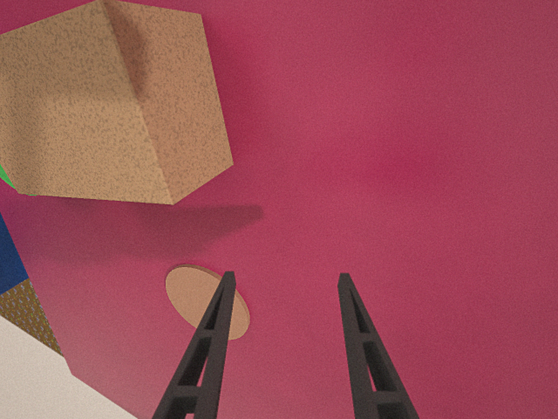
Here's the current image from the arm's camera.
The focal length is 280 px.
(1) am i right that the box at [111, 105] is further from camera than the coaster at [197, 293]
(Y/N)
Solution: N
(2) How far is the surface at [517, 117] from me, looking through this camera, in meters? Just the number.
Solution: 0.107
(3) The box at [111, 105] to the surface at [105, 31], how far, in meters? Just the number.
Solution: 0.025
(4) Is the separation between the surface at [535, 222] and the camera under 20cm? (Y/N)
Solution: Y
